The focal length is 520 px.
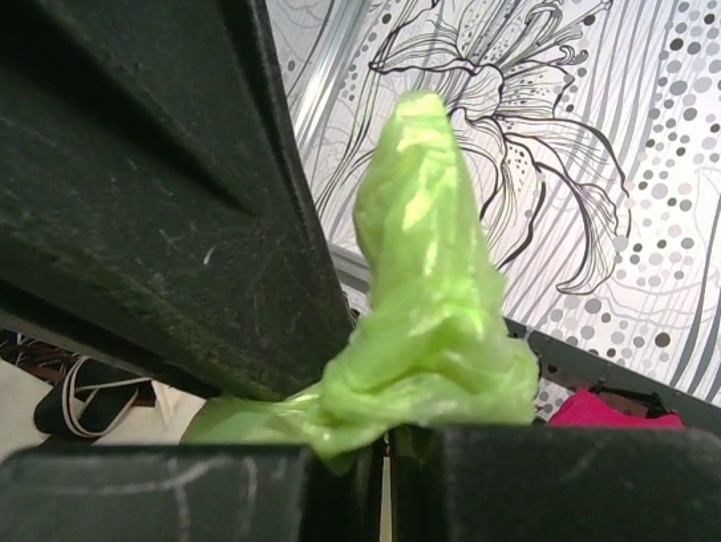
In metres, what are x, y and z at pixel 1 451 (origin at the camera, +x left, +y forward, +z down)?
(0.339, 0.494, 0.171)

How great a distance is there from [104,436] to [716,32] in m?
0.797

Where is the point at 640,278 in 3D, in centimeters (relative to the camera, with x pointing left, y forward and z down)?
(-31.5, 56.4, 0.8)

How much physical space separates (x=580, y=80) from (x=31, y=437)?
72.6 cm

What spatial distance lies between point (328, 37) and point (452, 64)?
19.7cm

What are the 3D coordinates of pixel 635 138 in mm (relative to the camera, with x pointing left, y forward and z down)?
(-321, 588, -154)

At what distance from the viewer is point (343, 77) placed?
2.611 feet

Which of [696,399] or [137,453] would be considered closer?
[137,453]

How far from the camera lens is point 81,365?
1.737 feet

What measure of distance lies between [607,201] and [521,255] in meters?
0.117

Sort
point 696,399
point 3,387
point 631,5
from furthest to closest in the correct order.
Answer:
point 631,5 > point 3,387 > point 696,399

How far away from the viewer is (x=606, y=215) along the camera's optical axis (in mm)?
590

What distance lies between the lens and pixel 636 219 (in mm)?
574

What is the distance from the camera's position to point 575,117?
624 millimetres

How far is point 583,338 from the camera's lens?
0.582m

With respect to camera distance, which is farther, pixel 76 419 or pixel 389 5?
pixel 389 5

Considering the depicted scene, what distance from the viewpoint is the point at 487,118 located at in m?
0.678

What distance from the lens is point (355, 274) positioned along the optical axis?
0.719 meters

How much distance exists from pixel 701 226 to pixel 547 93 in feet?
0.801

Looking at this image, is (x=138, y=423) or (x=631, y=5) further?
(x=631, y=5)

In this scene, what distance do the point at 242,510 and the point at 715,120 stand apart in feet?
2.232

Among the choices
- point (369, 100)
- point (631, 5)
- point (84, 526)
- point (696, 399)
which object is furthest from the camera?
point (369, 100)

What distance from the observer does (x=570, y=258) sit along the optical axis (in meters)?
0.603
